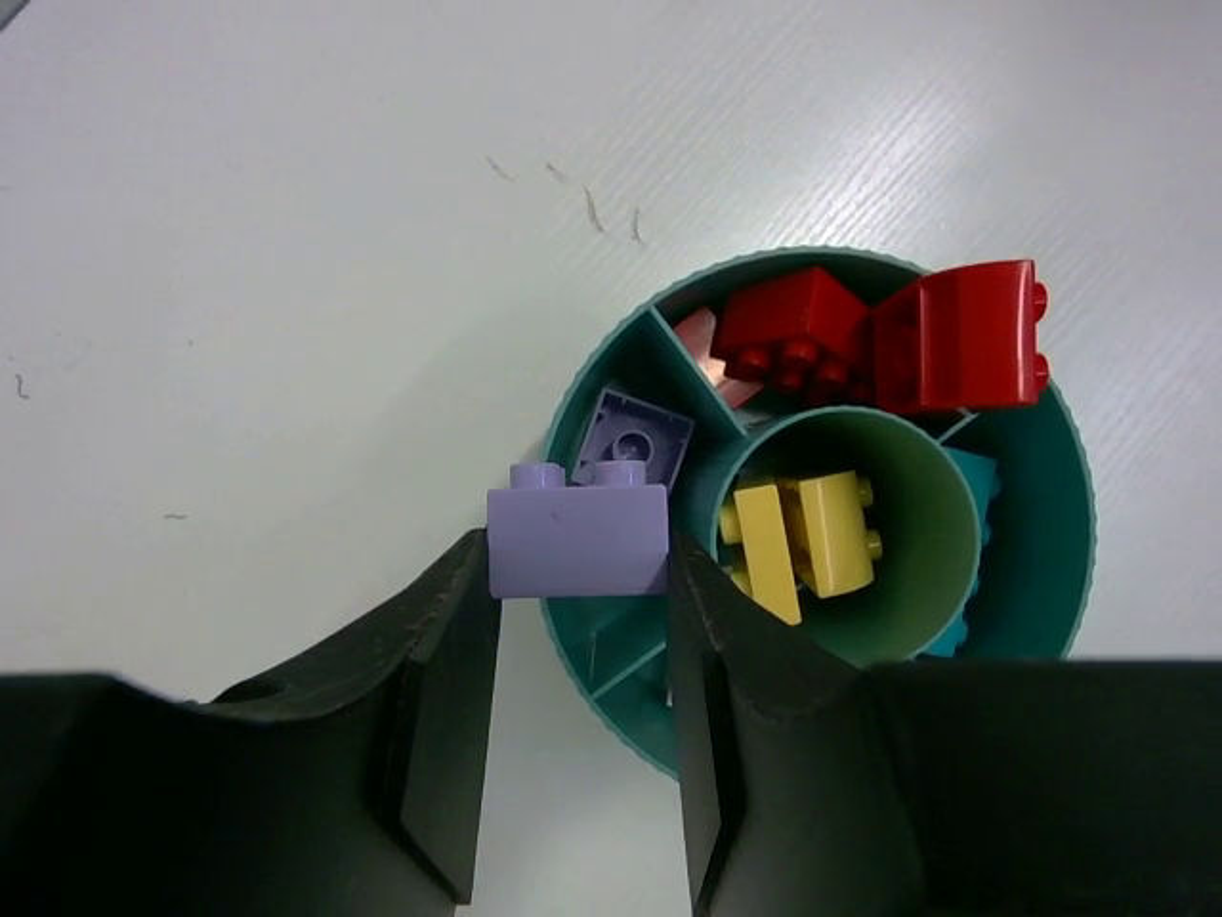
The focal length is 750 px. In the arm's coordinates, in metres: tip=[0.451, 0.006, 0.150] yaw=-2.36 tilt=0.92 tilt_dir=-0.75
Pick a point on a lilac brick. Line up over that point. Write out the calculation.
Lilac brick: at (596, 539)
Going straight down, the gripper lands at: (584, 552)
Offset right in the picture ≈ 0.004 m
Offset up in the picture ≈ 0.004 m
Picture right, in the arm's axes = (cos(yaw), sin(yaw)) = (cos(-2.36), sin(-2.36)) = (-0.710, -0.704)
Picture up, in the arm's axes = (-sin(yaw), cos(yaw)) = (0.704, -0.710)
Move = offset right × picture right + offset up × picture up = 0.004 × (-0.710, -0.704) + 0.004 × (0.704, -0.710) = (0.000, -0.006) m
New position = tip + move = (0.451, 0.006) + (0.000, -0.006) = (0.451, 0.000) m
Distance to move = √(0.000² + (-0.006)²) = 0.006 m
Lined up to begin with (within 0.02 m)? 0.006 < 0.02, so yes
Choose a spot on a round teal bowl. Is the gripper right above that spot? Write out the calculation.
Round teal bowl: at (1024, 610)
Going straight down, the gripper lands at: (584, 552)
Offset right in the picture ≈ 0.120 m
Offset up in the picture ≈ -0.023 m
Picture right, in the arm's axes = (cos(yaw), sin(yaw)) = (cos(-2.36), sin(-2.36)) = (-0.710, -0.704)
Picture up, in the arm's axes = (-sin(yaw), cos(yaw)) = (0.704, -0.710)
Move = offset right × picture right + offset up × picture up = 0.120 × (-0.710, -0.704) + (-0.023) × (0.704, -0.710) = (-0.101, -0.068) m
New position = tip + move = (0.451, 0.006) + (-0.101, -0.068) = (0.350, -0.062) m
Distance to move = √((-0.101)² + (-0.068)²) = 0.122 m
Lined up (within 0.02 m)? 0.122 ≥ 0.02, so no
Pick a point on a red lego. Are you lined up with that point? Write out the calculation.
Red lego: at (957, 333)
Going straight down, the gripper lands at: (584, 552)
Offset right in the picture ≈ 0.084 m
Offset up in the picture ≈ 0.048 m
Picture right, in the arm's axes = (cos(yaw), sin(yaw)) = (cos(-2.36), sin(-2.36)) = (-0.710, -0.704)
Picture up, in the arm's axes = (-sin(yaw), cos(yaw)) = (0.704, -0.710)
Move = offset right × picture right + offset up × picture up = 0.084 × (-0.710, -0.704) + 0.048 × (0.704, -0.710) = (-0.026, -0.093) m
New position = tip + move = (0.451, 0.006) + (-0.026, -0.093) = (0.425, -0.087) m
Distance to move = √((-0.026)² + (-0.093)²) = 0.097 m
Lined up (within 0.02 m)? 0.097 ≥ 0.02, so no
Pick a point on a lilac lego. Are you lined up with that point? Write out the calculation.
Lilac lego: at (631, 428)
Going straight down, the gripper lands at: (584, 552)
Offset right in the picture ≈ 0.007 m
Offset up in the picture ≈ 0.033 m
Picture right, in the arm's axes = (cos(yaw), sin(yaw)) = (cos(-2.36), sin(-2.36)) = (-0.710, -0.704)
Picture up, in the arm's axes = (-sin(yaw), cos(yaw)) = (0.704, -0.710)
Move = offset right × picture right + offset up × picture up = 0.007 × (-0.710, -0.704) + 0.033 × (0.704, -0.710) = (0.018, -0.028) m
New position = tip + move = (0.451, 0.006) + (0.018, -0.028) = (0.469, -0.022) m
Distance to move = √(0.018² + (-0.028)²) = 0.033 m
Lined up (within 0.02 m)? 0.033 ≥ 0.02, so no
